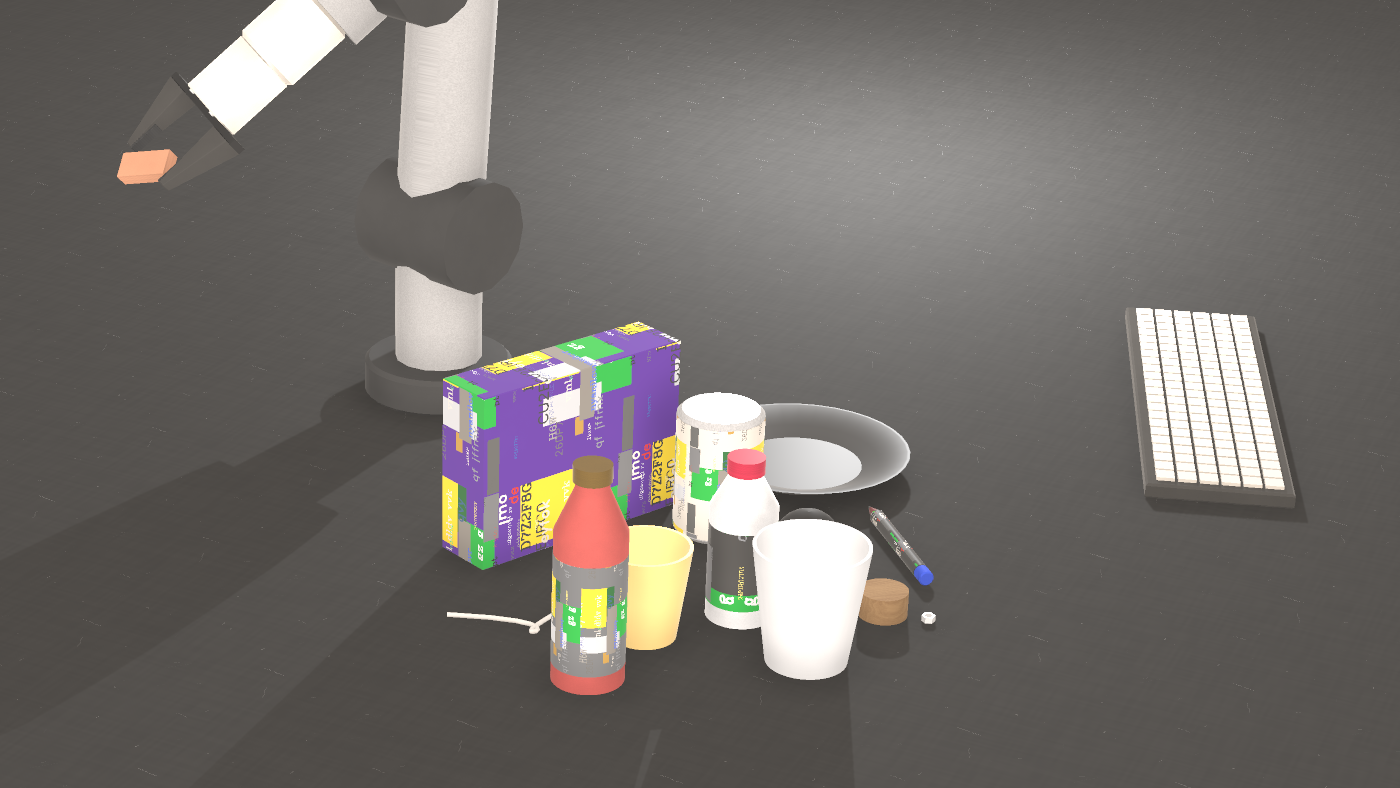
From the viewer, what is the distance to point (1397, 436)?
2.586 meters

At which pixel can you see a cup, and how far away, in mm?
(809, 594), 2072 mm

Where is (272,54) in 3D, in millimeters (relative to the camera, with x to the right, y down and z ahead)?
(-341, -271, 2217)

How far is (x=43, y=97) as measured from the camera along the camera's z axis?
3.379 m

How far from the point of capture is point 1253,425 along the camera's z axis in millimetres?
2555

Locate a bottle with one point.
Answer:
(734,540)

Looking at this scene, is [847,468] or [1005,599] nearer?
[1005,599]

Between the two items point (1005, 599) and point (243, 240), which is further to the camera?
point (243, 240)

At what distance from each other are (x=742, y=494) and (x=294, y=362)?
0.659 meters

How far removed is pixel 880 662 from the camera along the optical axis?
2142mm

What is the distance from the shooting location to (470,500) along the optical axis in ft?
7.375

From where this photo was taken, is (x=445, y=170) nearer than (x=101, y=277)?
Yes

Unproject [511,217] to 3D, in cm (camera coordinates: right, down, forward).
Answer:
(-17.1, -16.0, 252.5)

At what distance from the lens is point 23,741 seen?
6.508ft

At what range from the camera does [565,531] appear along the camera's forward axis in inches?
80.16

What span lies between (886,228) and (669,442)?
0.772 meters

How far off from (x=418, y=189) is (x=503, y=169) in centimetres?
71.3

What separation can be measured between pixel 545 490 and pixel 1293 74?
1.753 meters

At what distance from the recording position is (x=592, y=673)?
2.070 metres
